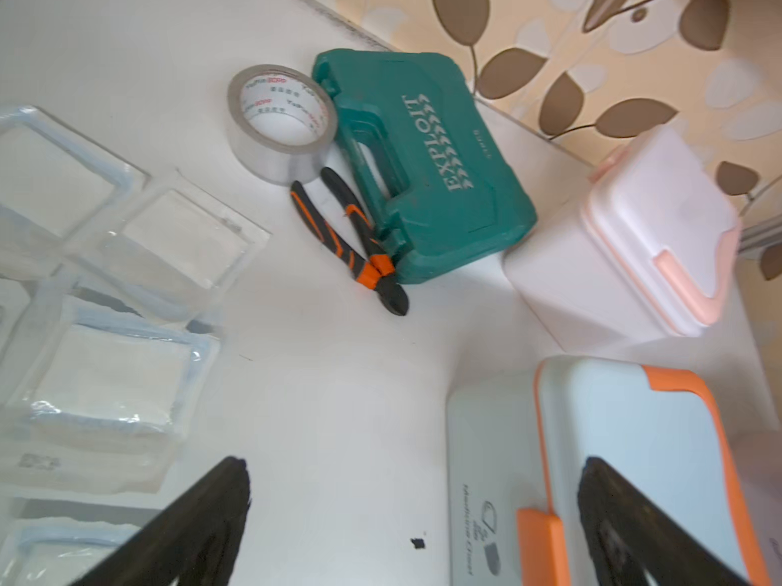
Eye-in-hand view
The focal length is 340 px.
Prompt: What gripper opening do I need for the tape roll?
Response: 0.093m.

